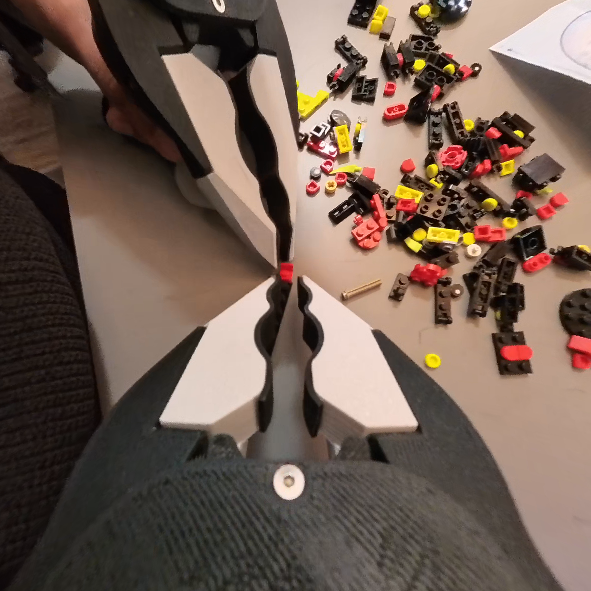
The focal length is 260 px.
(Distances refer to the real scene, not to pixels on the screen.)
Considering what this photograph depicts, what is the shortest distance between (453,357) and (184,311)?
0.548 ft

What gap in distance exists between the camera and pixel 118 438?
0.059m

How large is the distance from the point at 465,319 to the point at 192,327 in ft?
0.551

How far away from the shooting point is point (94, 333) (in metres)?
0.165

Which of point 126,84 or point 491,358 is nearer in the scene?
point 126,84

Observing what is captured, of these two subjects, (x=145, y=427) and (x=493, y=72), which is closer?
(x=145, y=427)

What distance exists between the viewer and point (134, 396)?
2.70 inches

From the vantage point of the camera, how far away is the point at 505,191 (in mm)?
175

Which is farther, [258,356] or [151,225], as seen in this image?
[151,225]

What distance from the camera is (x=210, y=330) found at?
0.303 feet

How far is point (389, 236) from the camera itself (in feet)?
0.554

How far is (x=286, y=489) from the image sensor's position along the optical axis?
0.052 meters

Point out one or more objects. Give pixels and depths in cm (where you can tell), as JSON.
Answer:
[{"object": "white booklet", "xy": [552, 46], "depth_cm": 18.4}, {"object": "thin black plate", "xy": [280, 301]}]

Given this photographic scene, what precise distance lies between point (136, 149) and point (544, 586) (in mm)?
263

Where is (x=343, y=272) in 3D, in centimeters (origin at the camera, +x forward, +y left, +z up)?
(16.8, -3.1, 1.4)

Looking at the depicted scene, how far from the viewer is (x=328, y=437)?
0.244ft

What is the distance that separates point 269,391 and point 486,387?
145 mm

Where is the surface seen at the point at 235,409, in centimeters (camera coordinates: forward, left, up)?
(6.6, 1.5, -2.9)
